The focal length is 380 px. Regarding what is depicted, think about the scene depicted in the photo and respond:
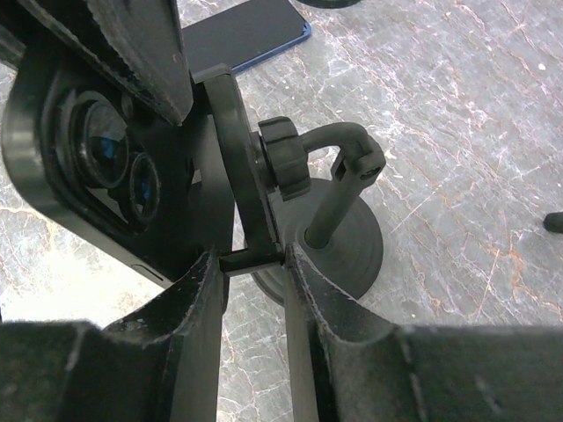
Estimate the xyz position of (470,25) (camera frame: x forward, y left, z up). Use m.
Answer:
(0.423, -0.204, 0.201)

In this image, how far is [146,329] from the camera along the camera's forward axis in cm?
7.1

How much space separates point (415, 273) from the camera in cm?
31.7

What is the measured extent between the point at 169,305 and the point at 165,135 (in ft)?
0.147

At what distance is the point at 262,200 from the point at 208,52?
295mm

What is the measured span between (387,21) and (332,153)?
0.179 metres

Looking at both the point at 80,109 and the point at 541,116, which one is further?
the point at 541,116

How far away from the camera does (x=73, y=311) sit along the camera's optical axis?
284 mm

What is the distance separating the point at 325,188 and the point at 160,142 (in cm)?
24.4

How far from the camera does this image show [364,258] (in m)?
0.310

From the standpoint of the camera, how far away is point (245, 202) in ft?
0.430

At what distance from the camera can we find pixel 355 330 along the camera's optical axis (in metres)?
0.074

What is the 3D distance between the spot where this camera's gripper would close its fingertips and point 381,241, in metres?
0.193

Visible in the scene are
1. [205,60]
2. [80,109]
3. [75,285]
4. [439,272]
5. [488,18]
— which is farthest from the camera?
[488,18]

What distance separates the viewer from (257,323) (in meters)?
0.292

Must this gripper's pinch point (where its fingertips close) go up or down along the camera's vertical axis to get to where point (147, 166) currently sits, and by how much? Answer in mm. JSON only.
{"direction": "up", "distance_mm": 28}

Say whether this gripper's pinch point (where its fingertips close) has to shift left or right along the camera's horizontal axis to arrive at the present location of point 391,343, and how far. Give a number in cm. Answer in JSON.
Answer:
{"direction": "right", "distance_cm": 2.2}

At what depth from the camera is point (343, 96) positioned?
376mm

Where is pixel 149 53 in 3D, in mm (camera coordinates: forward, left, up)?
(73, 26, 31)

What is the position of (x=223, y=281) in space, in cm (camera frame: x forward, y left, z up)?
(12.8, 2.0, -2.4)

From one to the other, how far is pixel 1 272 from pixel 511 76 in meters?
0.509

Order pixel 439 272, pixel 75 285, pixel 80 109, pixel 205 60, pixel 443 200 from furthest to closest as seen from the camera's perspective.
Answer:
pixel 205 60 > pixel 443 200 > pixel 439 272 > pixel 75 285 > pixel 80 109

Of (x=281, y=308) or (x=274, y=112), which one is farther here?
(x=274, y=112)

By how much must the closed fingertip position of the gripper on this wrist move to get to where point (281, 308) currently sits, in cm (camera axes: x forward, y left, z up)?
(14.9, -1.0, -5.9)

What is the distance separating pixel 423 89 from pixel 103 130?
1.235 feet

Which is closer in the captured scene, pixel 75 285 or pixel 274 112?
pixel 75 285

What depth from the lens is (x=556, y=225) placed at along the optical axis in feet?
1.083
